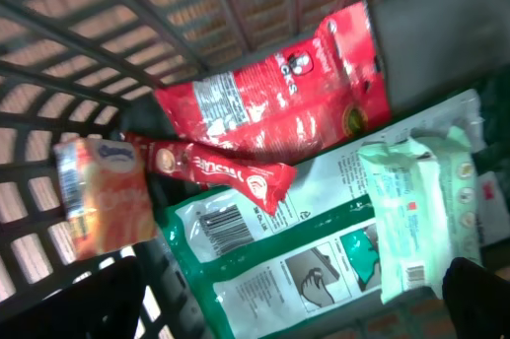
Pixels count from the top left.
required lateral move for the green packet @ x=419, y=169: right
L/R of the glare-washed red packet @ x=181, y=160 w.r.t. gripper: left
lateral and vertical end effector move to the red snack packet @ x=272, y=110: left by 0.012m, up by 0.006m
the glare-washed red packet @ x=181, y=160 range from camera: 0.231m
forward reach from the jaw tips to the green packet @ x=419, y=169: 0.123m
